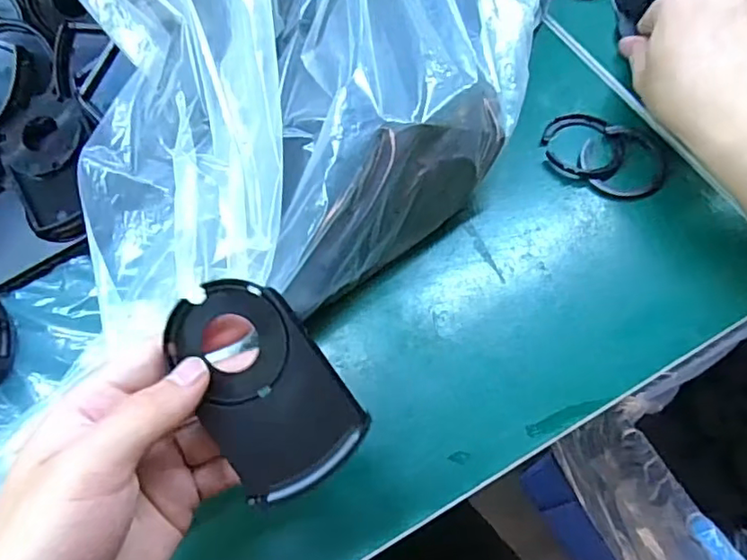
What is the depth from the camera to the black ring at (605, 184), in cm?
36.2
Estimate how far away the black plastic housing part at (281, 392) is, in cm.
23.6
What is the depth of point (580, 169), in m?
0.367
